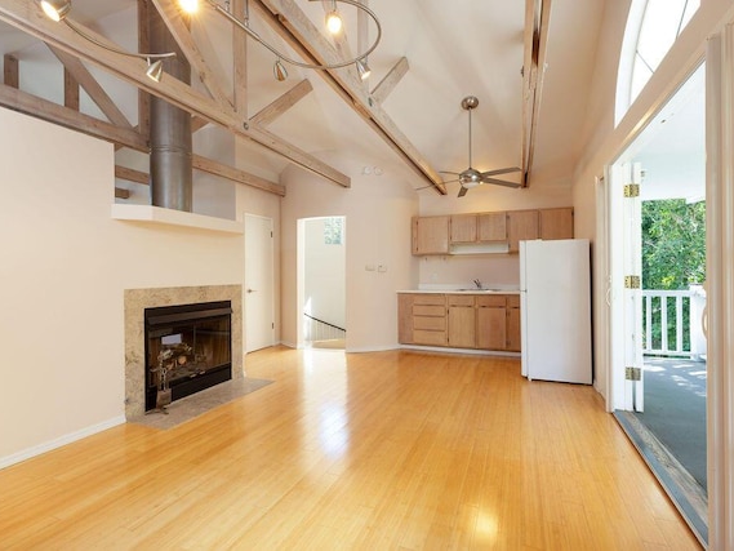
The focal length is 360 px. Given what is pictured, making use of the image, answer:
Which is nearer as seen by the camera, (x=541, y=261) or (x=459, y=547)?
(x=459, y=547)

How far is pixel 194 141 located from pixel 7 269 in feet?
12.2

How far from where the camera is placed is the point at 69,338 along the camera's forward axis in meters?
2.73

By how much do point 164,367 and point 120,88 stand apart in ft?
11.9

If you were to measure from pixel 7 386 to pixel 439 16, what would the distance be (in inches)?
191

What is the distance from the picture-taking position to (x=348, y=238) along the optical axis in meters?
5.92

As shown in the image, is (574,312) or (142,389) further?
(574,312)

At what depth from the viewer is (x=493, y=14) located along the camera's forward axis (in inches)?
142

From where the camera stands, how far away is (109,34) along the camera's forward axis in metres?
3.98

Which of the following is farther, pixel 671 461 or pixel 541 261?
pixel 541 261

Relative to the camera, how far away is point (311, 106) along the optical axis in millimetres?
5183

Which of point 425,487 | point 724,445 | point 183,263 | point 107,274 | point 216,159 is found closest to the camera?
point 724,445

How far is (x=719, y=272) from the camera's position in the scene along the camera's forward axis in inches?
57.4

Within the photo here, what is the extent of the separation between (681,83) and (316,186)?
5.01m

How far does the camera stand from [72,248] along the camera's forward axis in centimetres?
273

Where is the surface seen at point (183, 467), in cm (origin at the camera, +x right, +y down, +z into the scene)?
(-119, 125, 234)

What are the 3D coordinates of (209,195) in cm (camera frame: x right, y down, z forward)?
(-247, -126, 567)

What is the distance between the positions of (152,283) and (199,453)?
1650 mm

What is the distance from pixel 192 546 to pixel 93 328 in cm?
205

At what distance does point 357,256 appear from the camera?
5913 millimetres

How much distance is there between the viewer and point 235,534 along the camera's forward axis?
1.72m

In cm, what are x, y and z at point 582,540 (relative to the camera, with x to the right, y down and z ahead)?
(99, 121, 167)

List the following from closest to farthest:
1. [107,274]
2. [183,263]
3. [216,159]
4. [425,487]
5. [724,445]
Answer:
[724,445] < [425,487] < [107,274] < [183,263] < [216,159]
